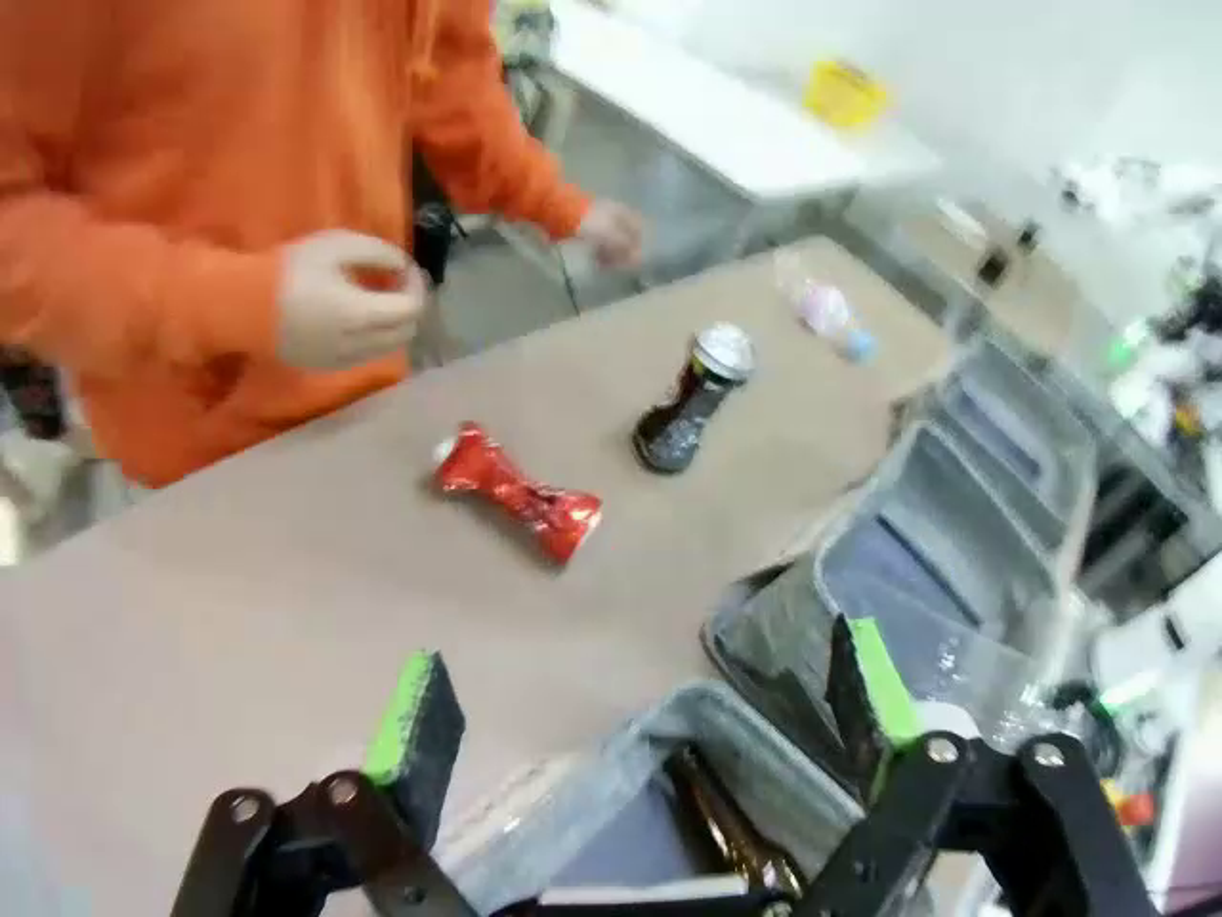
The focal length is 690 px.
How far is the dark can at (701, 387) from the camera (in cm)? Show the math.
Real size ≈ 13.6 cm
Opposite edges: (648, 468), (740, 329)
Apparent size = √((740 − 648)² + (468 − 329)²) = 167 px
Depth = focal length × real size ÷ apparent size = 690 × 13.6 ÷ 167 = 56.2 cm
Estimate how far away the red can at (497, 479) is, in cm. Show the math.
Real size ≈ 11.8 cm
Opposite edges: (442, 444), (585, 536)
Apparent size = √((585 − 442)² + (536 − 444)²) = 170 px
Depth = focal length × real size ÷ apparent size = 690 × 11.8 ÷ 170 = 47.9 cm
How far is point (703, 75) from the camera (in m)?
1.594
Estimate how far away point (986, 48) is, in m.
2.382
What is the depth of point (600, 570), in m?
0.498
